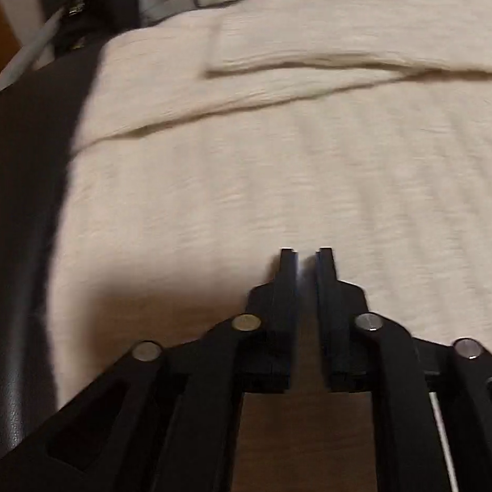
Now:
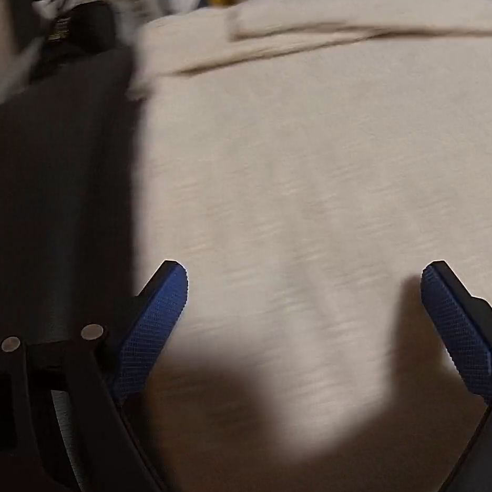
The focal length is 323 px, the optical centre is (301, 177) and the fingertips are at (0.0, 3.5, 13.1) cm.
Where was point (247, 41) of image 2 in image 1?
[223, 80]
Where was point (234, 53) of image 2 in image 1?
[197, 105]
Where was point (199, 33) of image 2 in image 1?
[171, 59]
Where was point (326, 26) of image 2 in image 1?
[339, 59]
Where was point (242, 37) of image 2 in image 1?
[216, 74]
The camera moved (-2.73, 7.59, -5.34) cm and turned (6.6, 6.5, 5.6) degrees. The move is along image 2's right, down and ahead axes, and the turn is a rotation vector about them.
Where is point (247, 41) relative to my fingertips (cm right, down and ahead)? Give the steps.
Same point in image 1: (223, 80)
Lens distortion: large, but it mostly cancels out here
With the camera's turn undone = (223, 80) rotated by (-6.6, -6.5, -5.6) degrees = (178, 126)
Disparity in y = 126 - 41 = 85 px
Pixels from centre = 126 - 177 = -51 px
Depth = (focal length * move down - pixels from centre * move ahead) / disparity = (323 * 7.59 - (-51) * (-5.34)) / 85 = (2451.57 - 272.34) / 85 = 2179.23 / 85 = 25.6 cm
Right of the camera: about -4.6 cm
Down from the camera: about -11.6 cm
Offset = (right, down, depth) - fingertips = (-4.6, -11.6, 25.6) - (0.0, 3.5, 13.1) = (-4.6, -15.1, 12.5) cm
Is that point where the fingertips would close? no
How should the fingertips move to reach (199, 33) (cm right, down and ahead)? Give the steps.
Same point in image 1: (171, 59)
Lens distortion: too large to triangulate
Depth: about 28.4 cm
Right of the camera: about -10.0 cm
Down from the camera: about -14.1 cm
Offset = (right, down, depth) - fingertips = (-10.0, -14.1, 28.4) - (0.0, 3.5, 13.1) = (-10.0, -17.6, 15.3) cm
Is that point where the fingertips would close? no
